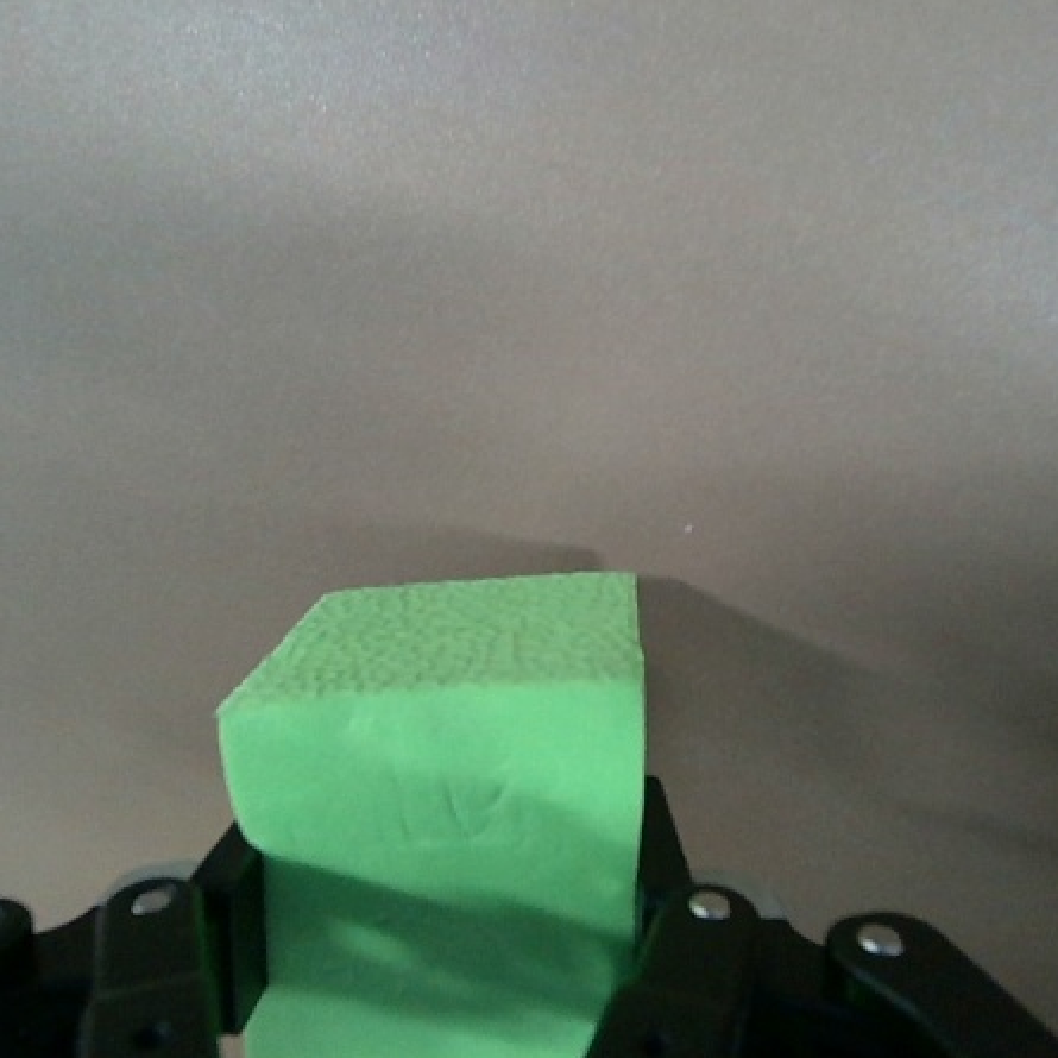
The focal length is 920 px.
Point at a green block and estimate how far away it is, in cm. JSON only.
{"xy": [436, 745], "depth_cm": 12.2}
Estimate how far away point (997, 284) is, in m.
0.166
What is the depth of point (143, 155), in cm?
18.8
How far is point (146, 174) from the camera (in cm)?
18.9
